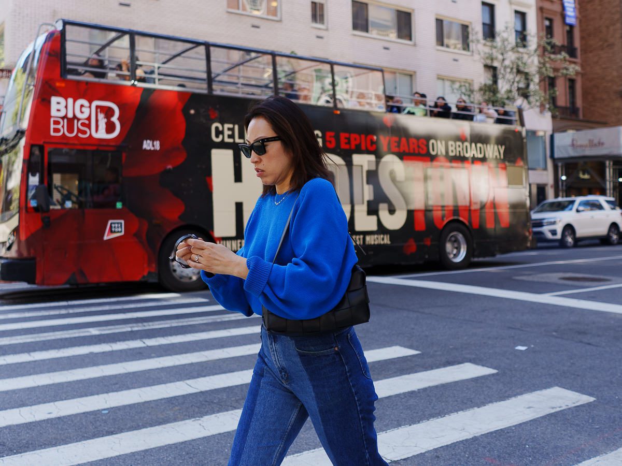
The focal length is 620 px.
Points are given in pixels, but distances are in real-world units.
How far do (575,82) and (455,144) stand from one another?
2861 cm

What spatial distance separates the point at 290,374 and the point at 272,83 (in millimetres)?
11347

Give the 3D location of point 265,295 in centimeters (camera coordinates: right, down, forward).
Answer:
(-15, 21, 206)

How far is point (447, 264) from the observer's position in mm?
15109

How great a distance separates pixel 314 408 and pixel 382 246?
11956mm

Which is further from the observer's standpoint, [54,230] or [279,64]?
[279,64]

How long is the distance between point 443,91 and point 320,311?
96.6 ft

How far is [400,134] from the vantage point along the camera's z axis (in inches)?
566

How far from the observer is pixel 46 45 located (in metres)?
10.2

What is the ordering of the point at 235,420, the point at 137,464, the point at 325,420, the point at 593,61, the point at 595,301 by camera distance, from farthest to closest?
1. the point at 593,61
2. the point at 595,301
3. the point at 235,420
4. the point at 137,464
5. the point at 325,420

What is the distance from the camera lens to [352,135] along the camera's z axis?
13.6 metres

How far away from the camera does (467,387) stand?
5.20 metres

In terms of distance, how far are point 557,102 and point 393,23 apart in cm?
1503

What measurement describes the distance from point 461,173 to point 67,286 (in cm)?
963

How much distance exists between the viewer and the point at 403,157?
14.4 metres

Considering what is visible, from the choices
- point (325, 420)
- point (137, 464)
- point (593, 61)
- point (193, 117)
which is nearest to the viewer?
point (325, 420)

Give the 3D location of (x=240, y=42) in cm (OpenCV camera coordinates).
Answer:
(-264, -716, 2320)

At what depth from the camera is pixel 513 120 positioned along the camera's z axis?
16.9 m

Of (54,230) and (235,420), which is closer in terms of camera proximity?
(235,420)

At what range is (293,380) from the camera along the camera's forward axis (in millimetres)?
2195

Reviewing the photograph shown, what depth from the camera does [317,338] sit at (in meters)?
2.15

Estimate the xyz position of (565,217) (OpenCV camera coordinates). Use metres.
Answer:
(9.91, -0.60, 24.05)

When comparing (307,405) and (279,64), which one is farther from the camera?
(279,64)
